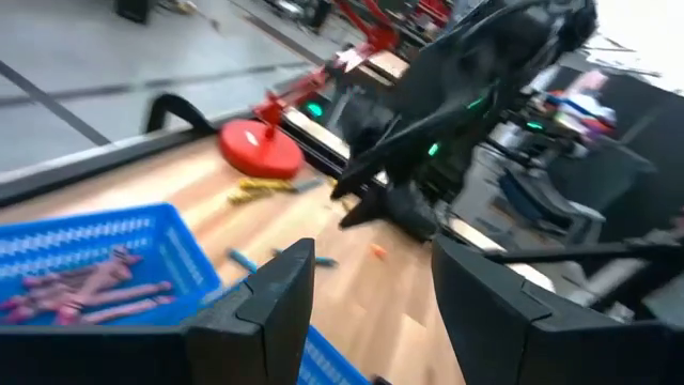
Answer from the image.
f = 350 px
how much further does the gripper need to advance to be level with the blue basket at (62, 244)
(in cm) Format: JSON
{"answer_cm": 16.4}
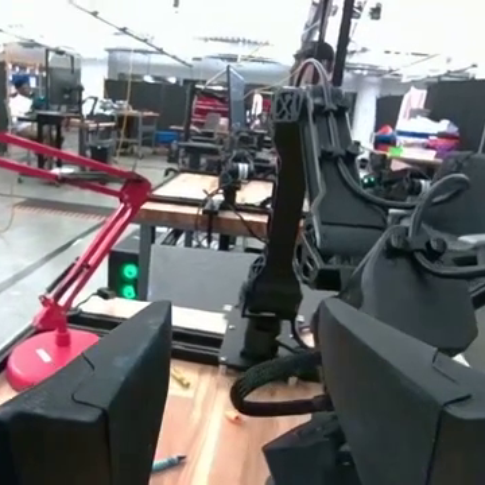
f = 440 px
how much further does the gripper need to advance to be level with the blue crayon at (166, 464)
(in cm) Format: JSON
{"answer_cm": 28.0}
